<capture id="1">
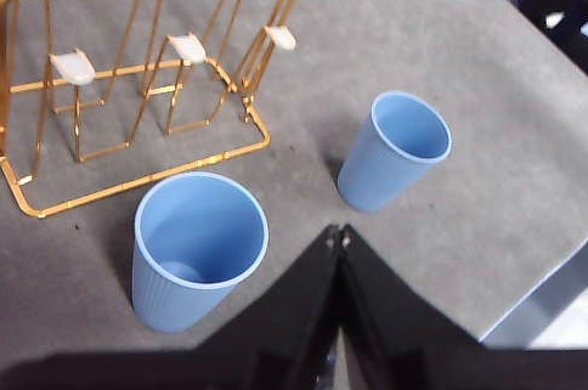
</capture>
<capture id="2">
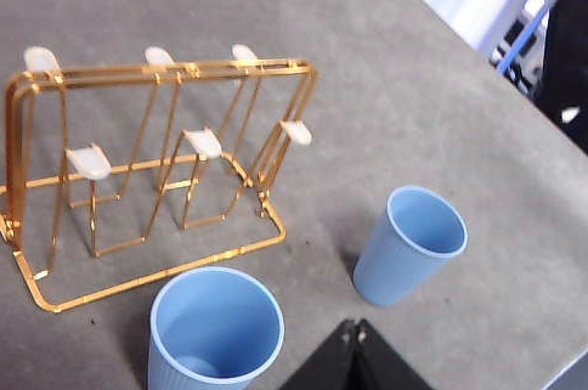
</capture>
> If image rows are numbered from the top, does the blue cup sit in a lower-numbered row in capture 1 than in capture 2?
Yes
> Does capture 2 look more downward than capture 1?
No
